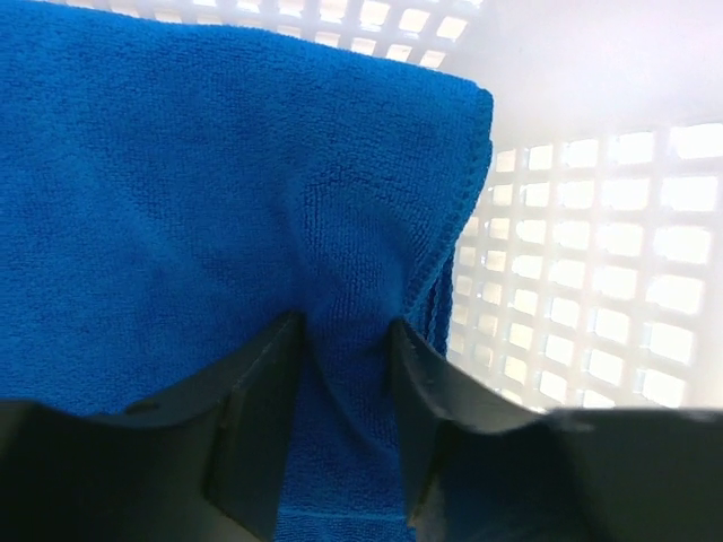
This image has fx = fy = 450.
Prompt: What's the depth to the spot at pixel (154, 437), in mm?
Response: 47mm

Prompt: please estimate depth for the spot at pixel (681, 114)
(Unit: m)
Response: 0.178m

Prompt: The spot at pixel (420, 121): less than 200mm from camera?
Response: Yep

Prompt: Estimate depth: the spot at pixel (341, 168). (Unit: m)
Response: 0.122m

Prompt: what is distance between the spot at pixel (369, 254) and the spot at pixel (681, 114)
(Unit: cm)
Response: 15.1cm

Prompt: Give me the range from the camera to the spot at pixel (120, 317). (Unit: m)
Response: 0.128m

